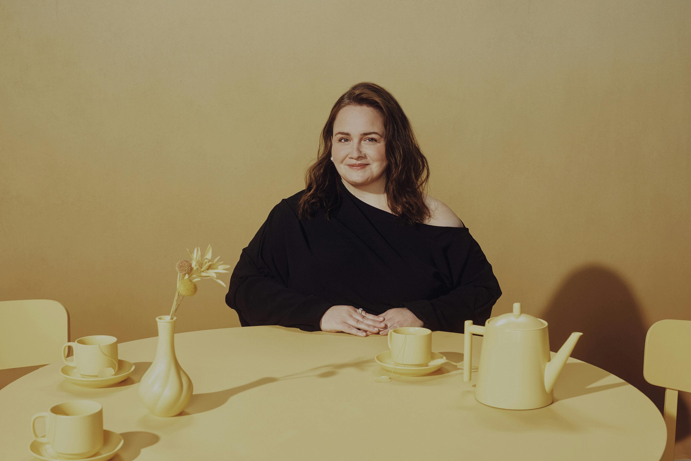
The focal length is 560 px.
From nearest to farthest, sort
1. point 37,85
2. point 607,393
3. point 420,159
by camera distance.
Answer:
point 607,393, point 420,159, point 37,85

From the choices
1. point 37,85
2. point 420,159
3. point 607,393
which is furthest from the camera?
point 37,85

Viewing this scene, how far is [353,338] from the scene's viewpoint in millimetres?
1466

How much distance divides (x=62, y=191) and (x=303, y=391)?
6.99ft

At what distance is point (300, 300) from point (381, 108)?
79 cm

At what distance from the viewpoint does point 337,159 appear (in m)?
2.03

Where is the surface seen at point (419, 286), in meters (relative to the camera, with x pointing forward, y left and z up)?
(1.89, -0.25, -0.19)

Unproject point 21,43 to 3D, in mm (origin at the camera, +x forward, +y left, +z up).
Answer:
(2598, 1491, 859)

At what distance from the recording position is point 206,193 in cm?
278

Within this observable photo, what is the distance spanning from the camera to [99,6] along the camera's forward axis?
2.65 meters

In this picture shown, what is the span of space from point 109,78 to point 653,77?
8.62 feet

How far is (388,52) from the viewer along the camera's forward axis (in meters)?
2.78

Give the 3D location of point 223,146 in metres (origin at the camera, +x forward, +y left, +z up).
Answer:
(2.76, 0.60, 0.41)

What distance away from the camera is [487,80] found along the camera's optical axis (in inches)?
110

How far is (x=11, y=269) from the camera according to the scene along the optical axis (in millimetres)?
2672

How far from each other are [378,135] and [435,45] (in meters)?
1.01

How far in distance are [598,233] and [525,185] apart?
0.44 metres

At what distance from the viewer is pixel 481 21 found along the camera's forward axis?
9.11 ft

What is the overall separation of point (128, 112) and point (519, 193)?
1.95m

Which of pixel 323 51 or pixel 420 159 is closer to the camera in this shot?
pixel 420 159

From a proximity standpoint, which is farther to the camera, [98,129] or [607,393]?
[98,129]

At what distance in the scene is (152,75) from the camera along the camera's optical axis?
106 inches
